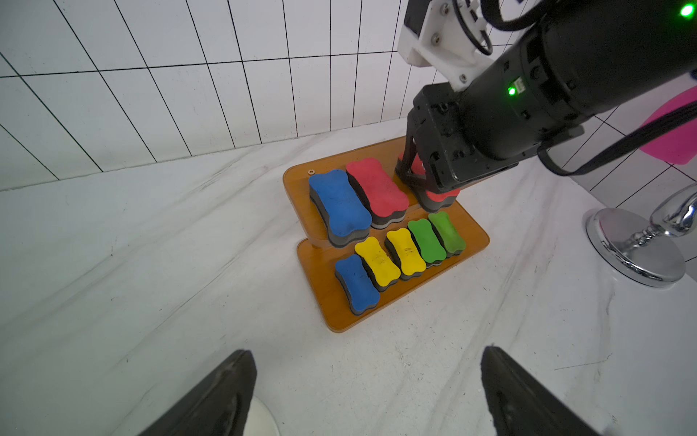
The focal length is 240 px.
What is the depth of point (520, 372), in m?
0.078
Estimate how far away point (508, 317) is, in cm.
34.3
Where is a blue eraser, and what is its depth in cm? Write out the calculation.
Position in the image: (347, 217)
Opposite edges: (326, 173), (355, 239)
Apparent size = sqrt((355 - 326)**2 + (239 - 173)**2) = 72 px
Real size ~ 6.6 cm
Depth = focal length * real size / apparent size = 240 * 6.6 / 72 = 22.0 cm
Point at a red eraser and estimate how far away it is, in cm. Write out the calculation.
Position in the image: (381, 196)
Opposite edges: (360, 199), (393, 181)
Apparent size = sqrt((393 - 360)**2 + (199 - 181)**2) = 38 px
Real size ~ 3.6 cm
Depth = focal length * real size / apparent size = 240 * 3.6 / 38 = 22.7 cm
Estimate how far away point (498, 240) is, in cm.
41.9
